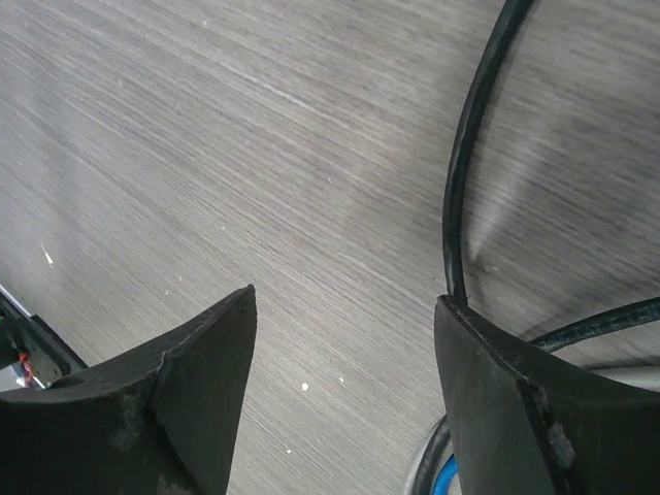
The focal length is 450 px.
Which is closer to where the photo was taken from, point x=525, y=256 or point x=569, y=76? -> point x=569, y=76
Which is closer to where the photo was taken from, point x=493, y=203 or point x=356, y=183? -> point x=493, y=203
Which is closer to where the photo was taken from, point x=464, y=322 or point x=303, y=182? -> point x=464, y=322
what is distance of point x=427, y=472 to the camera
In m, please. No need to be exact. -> 0.21
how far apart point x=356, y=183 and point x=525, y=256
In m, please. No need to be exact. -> 0.07
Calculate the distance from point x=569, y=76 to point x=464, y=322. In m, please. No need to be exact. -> 0.08
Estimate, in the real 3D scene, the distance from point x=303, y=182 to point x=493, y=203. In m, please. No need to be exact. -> 0.08
